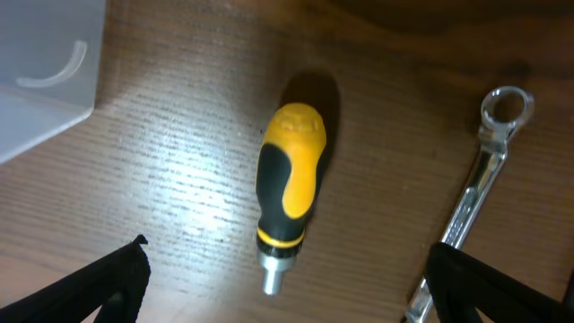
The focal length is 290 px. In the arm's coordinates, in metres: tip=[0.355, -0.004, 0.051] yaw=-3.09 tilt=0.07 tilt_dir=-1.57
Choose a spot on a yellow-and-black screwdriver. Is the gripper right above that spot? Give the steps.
Yellow-and-black screwdriver: at (291, 165)
Where the gripper would land: (284, 210)
Offset right in the image ≈ 0.003 m
Offset up in the image ≈ 0.022 m
Image right, in the arm's axes = (cos(yaw), sin(yaw)) = (cos(-3.09), sin(-3.09)) = (-0.999, -0.052)
Image up, in the arm's axes = (-sin(yaw), cos(yaw)) = (0.052, -0.999)
Move = offset right · image right + offset up · image up = 0.003 · (-0.999, -0.052) + 0.022 · (0.052, -0.999) = (-0.002, -0.022) m
Target = tip + move = (0.355, -0.004) + (-0.002, -0.022) = (0.353, -0.026) m
Distance to move = √((-0.002)² + (-0.022)²) = 0.022 m
Lined up (within 0.02 m)? 0.022 ≥ 0.02, so no
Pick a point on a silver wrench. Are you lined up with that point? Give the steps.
Silver wrench: at (497, 131)
Where the gripper would land: (284, 210)
Offset right in the image ≈ 0.105 m
Offset up in the image ≈ 0.031 m
Image right, in the arm's axes = (cos(yaw), sin(yaw)) = (cos(-3.09), sin(-3.09)) = (-0.999, -0.052)
Image up, in the arm's axes = (-sin(yaw), cos(yaw)) = (0.052, -0.999)
Move = offset right · image right + offset up · image up = 0.105 · (-0.999, -0.052) + 0.031 · (0.052, -0.999) = (-0.103, -0.036) m
Target = tip + move = (0.355, -0.004) + (-0.103, -0.036) = (0.252, -0.040) m
Distance to move = √((-0.103)² + (-0.036)²) = 0.109 m
Lined up (within 0.02 m)? 0.109 ≥ 0.02, so no
